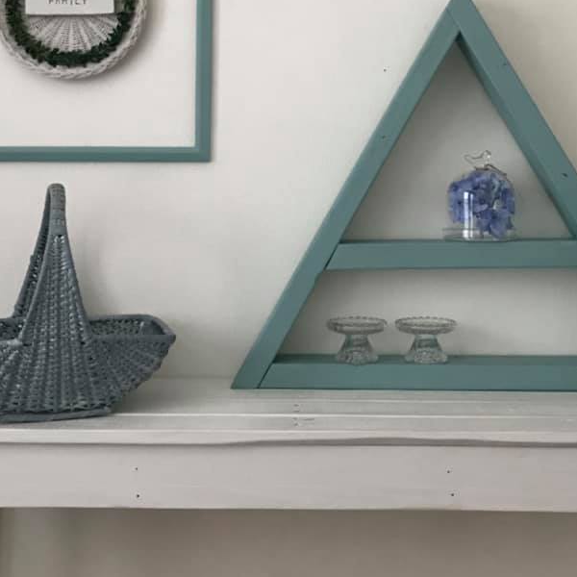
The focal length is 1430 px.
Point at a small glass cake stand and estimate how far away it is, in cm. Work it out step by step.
Location: (356, 338)
Opposite edges: (354, 314), (358, 364)
Apparent span = √((358 − 354)² + (364 − 314)²) = 50 px
Real span ≈ 7.0 cm
Distance from the camera = focal length × real span / apparent span = 1430 × 7.0 / 50 = 200.2 cm
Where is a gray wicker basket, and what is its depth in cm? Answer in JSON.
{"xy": [48, 343], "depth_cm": 182.3}
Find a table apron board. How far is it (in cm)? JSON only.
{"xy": [313, 475], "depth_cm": 178.0}
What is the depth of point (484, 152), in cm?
209.2
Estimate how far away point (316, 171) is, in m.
2.10
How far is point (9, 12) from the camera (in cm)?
211.1
